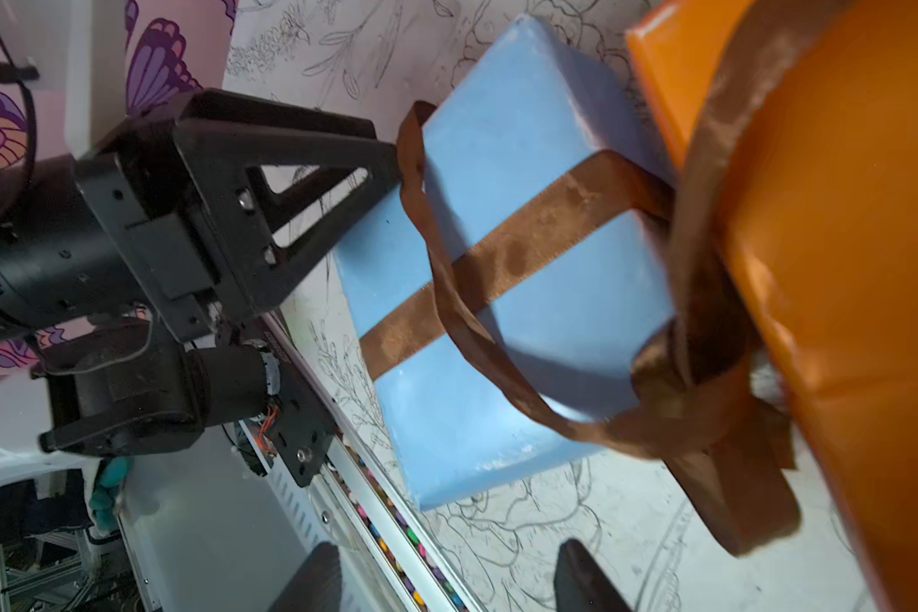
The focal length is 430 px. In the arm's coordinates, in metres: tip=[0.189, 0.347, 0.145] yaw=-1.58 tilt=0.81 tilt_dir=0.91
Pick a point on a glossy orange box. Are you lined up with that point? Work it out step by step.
Glossy orange box: pixel (906, 277)
Spot straight below the gripper: (638, 436)
Offset right in the image: about 0.071 m
Offset up in the image: about 0.058 m
Image right, in the arm's axes = (cos(yaw), sin(yaw)) = (cos(-1.58), sin(-1.58)) = (-0.009, -1.000)
Image up, in the arm's axes = (-sin(yaw), cos(yaw)) = (1.000, -0.009)
Move = offset right * image right + offset up * image up = 0.071 * (-0.009, -1.000) + 0.058 * (1.000, -0.009) = (0.057, -0.072) m
New position = tip + move = (0.189, 0.347) + (0.057, -0.072) = (0.246, 0.275) m
Length of the move = sqrt(0.057^2 + (-0.072)^2) = 0.092 m
Lined up (within 0.02 m)? 0.092 >= 0.02, so no
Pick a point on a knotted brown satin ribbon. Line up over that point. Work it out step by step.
Knotted brown satin ribbon: pixel (675, 363)
Spot straight below the gripper: (638, 436)
Offset right in the image: about 0.035 m
Offset up in the image: about 0.041 m
Image right, in the arm's axes = (cos(yaw), sin(yaw)) = (cos(-1.58), sin(-1.58)) = (-0.009, -1.000)
Image up, in the arm's axes = (-sin(yaw), cos(yaw)) = (1.000, -0.009)
Move = offset right * image right + offset up * image up = 0.035 * (-0.009, -1.000) + 0.041 * (1.000, -0.009) = (0.041, -0.035) m
New position = tip + move = (0.189, 0.347) + (0.041, -0.035) = (0.230, 0.312) m
Length of the move = sqrt(0.041^2 + (-0.035)^2) = 0.054 m
Lined up before the move (within 0.02 m)? 0.054 >= 0.02, so no
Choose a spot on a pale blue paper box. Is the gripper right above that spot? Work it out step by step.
Pale blue paper box: pixel (539, 111)
Spot straight below the gripper: (638, 436)
Offset right in the image: about -0.008 m
Offset up in the image: about 0.115 m
Image right, in the arm's axes = (cos(yaw), sin(yaw)) = (cos(-1.58), sin(-1.58)) = (-0.009, -1.000)
Image up, in the arm's axes = (-sin(yaw), cos(yaw)) = (1.000, -0.009)
Move = offset right * image right + offset up * image up = -0.008 * (-0.009, -1.000) + 0.115 * (1.000, -0.009) = (0.115, 0.007) m
New position = tip + move = (0.189, 0.347) + (0.115, 0.007) = (0.304, 0.354) m
Length of the move = sqrt(0.115^2 + 0.007^2) = 0.115 m
Lined up (within 0.02 m)? 0.115 >= 0.02, so no
